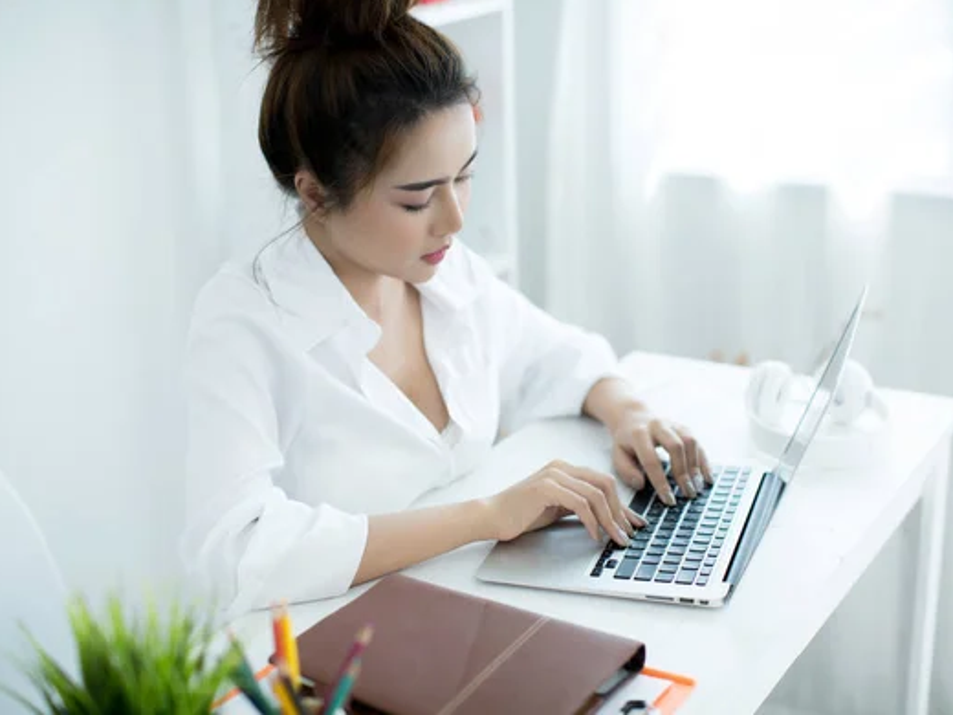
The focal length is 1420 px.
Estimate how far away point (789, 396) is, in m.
1.736
